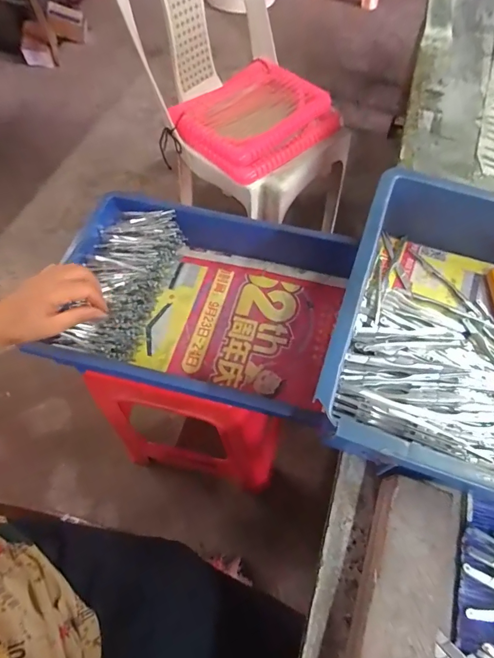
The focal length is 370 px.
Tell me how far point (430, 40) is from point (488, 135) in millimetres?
268

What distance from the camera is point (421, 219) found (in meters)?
0.403

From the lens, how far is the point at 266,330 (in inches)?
22.34

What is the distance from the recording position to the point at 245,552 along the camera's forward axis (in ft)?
2.611

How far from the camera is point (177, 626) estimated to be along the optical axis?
0.359 m

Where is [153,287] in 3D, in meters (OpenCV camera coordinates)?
(-0.140, -0.058, 0.581)

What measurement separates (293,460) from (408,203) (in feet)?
2.280

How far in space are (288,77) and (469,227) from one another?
824mm

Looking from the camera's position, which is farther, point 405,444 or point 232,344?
point 232,344

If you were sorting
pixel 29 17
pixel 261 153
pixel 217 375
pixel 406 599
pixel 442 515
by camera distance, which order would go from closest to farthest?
pixel 406 599
pixel 442 515
pixel 217 375
pixel 261 153
pixel 29 17

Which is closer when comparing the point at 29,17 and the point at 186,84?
the point at 186,84

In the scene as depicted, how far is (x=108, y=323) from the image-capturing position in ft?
1.631

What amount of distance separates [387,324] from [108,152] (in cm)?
176.1

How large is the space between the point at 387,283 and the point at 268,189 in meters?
0.564

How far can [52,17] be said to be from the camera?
78.57 inches

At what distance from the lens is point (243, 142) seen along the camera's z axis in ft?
2.881

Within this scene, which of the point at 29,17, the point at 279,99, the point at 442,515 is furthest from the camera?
the point at 29,17

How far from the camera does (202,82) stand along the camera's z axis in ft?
3.412

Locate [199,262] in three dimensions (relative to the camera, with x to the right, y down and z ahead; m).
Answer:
(-0.077, -0.108, 0.641)

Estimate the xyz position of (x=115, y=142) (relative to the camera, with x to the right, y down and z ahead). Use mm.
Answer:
(-577, -812, 1774)

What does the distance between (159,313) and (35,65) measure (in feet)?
6.635

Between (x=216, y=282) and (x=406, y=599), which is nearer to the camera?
(x=406, y=599)

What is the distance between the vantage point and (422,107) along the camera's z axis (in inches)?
22.59
